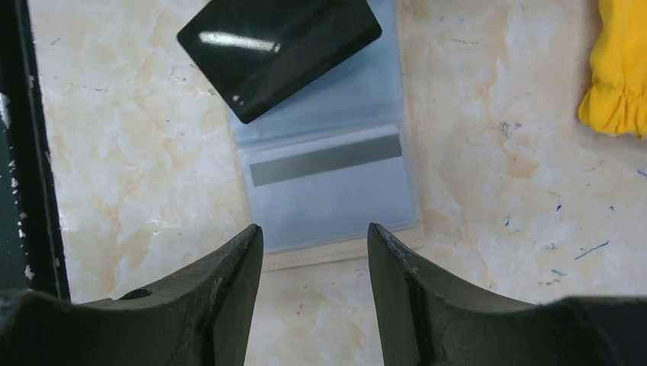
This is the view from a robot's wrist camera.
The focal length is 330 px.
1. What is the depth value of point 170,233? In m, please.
0.197 m
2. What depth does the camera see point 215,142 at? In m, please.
0.189 m
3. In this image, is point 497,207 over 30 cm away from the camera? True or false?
false
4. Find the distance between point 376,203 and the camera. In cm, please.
19.9 cm
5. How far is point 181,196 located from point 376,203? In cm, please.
11.6 cm
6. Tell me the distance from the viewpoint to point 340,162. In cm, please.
19.3 cm
